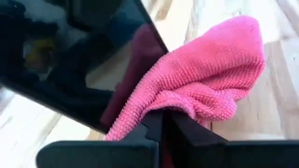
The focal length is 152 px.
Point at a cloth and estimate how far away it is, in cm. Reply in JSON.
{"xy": [186, 109], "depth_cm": 8.9}
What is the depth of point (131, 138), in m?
0.060
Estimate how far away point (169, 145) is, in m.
0.087
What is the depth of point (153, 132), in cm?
6.5
